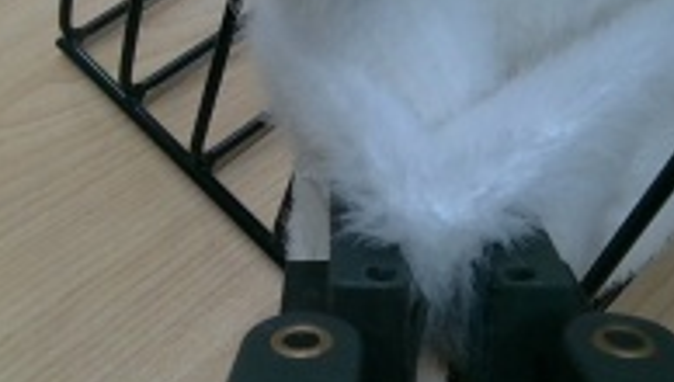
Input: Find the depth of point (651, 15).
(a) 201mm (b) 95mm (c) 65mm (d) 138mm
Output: (b) 95mm
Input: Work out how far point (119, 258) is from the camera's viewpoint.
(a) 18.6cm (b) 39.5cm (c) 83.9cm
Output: (a) 18.6cm
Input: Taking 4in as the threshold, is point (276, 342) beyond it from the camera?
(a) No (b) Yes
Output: (a) No
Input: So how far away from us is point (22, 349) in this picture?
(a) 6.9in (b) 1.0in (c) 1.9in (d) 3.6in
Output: (a) 6.9in
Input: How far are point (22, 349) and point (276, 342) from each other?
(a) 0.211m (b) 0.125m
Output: (b) 0.125m
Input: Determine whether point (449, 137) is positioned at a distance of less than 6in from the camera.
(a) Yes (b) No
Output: (a) Yes
